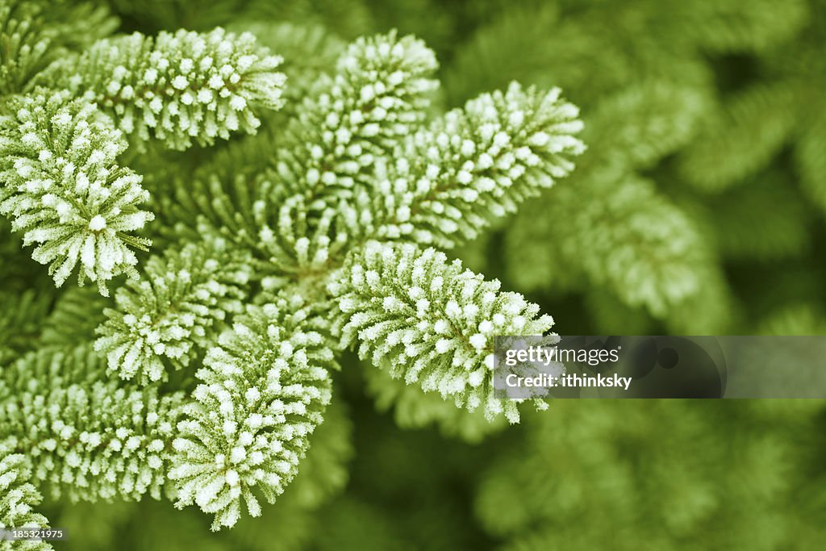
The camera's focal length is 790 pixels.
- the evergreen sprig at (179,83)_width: 3.6 cm.
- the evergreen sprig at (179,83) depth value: 23.6 cm.
